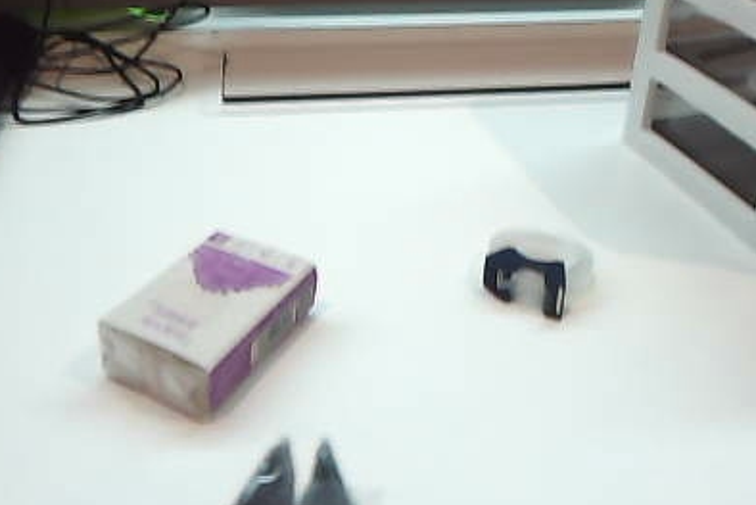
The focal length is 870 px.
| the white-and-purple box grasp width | 55 mm. |
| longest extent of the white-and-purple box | 78 mm. |
